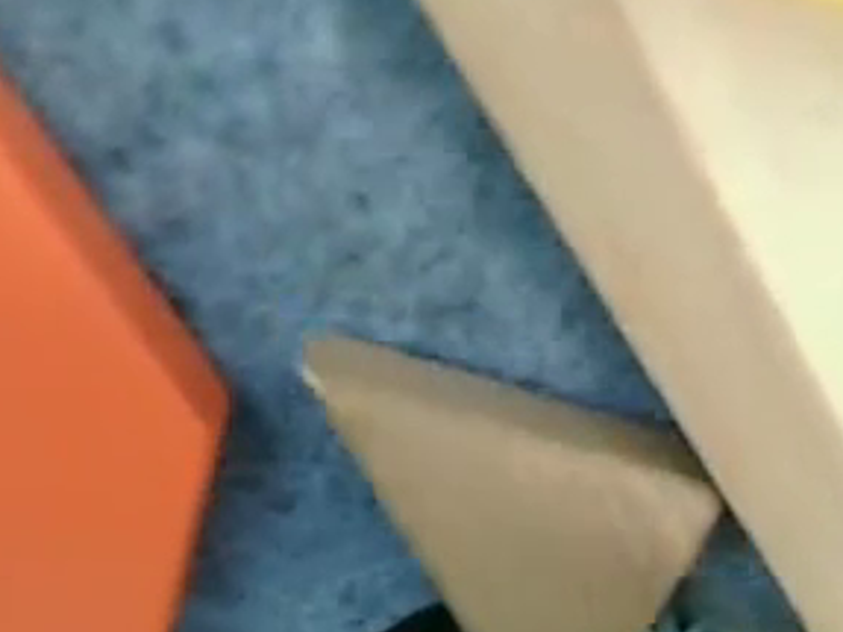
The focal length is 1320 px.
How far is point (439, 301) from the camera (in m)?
0.100
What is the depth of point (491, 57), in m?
0.082
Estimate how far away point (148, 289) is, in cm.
9.5
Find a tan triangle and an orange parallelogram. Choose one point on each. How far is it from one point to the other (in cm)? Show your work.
Tan triangle: at (515, 518), depth: about 10.4 cm
Orange parallelogram: at (7, 421), depth: about 9.5 cm
Gap in the image plane: about 3.7 cm
Depth gap = 10.4 - 9.5 = 0.9 cm
Straight-line distance = sqrt(gap in the image plane^2 + depth gap^2) = sqrt(3.7^2 + 0.9^2) = 3.8 cm
